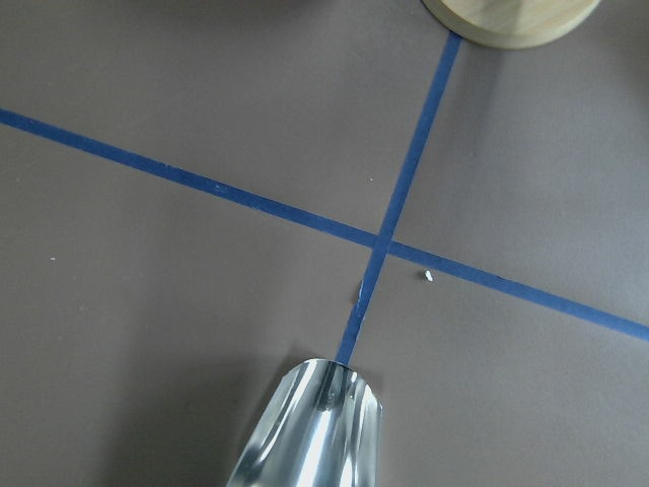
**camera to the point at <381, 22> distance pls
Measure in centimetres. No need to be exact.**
33

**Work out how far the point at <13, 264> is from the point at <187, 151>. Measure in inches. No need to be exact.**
6

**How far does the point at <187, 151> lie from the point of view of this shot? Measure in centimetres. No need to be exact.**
33

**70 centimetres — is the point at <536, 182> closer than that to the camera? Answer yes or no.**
Yes

